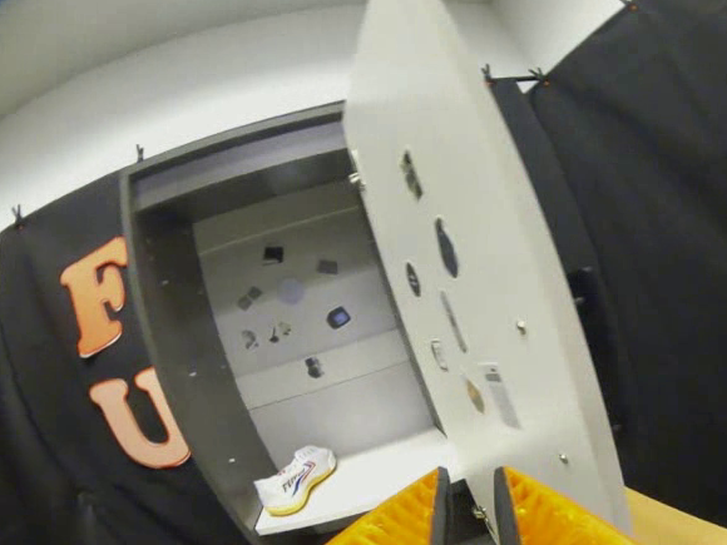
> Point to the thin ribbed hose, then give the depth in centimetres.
I can't spot any thin ribbed hose.
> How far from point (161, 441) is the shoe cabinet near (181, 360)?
46.4 centimeters.
